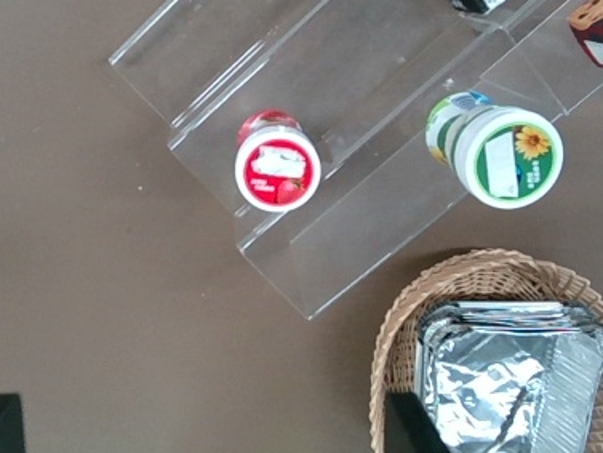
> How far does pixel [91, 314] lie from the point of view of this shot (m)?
approx. 0.604 m
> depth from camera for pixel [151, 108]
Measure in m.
approx. 0.538 m
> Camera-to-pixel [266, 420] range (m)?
approx. 0.667 m
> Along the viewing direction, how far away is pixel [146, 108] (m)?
approx. 0.538 m
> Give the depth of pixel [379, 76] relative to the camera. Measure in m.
approx. 0.549 m
